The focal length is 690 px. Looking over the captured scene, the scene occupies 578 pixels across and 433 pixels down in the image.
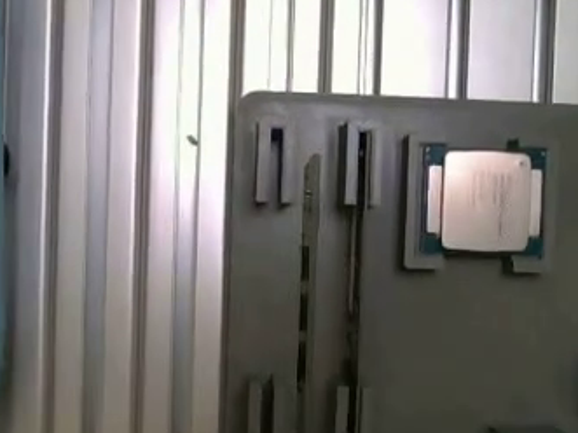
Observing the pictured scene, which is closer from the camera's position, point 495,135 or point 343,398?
point 343,398

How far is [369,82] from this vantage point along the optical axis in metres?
0.318

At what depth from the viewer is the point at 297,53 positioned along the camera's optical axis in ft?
1.031

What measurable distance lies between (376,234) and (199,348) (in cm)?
9.4

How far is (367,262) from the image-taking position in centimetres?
30.5

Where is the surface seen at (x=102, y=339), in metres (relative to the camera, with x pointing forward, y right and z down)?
(0.304, -0.085, 0.056)

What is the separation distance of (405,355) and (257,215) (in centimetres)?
9.0

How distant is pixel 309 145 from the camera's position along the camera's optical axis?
305 millimetres

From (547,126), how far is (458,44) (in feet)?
0.179

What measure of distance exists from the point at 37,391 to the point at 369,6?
23.0 cm

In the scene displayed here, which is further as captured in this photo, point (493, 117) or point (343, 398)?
point (493, 117)

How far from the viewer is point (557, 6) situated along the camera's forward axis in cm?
32.4

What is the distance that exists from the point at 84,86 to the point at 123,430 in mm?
156

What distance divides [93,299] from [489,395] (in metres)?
0.183

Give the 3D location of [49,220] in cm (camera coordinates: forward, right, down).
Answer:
(30.4, -10.8, 0.2)

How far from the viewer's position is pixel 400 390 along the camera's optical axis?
0.305m

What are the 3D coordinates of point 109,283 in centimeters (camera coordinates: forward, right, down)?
(30.4, -8.1, 3.0)

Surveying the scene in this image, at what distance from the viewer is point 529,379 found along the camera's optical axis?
31.0cm

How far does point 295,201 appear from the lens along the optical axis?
0.997ft

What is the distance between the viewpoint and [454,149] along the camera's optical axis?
0.991 feet

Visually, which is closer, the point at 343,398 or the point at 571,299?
the point at 343,398
